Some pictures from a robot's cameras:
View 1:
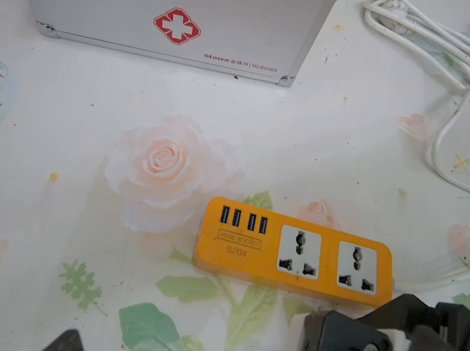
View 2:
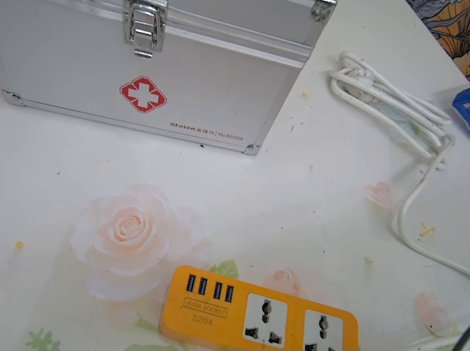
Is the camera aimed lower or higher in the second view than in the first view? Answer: Higher.
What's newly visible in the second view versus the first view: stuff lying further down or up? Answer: Up.
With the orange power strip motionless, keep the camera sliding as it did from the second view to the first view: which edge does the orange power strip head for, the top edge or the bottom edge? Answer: The top edge.
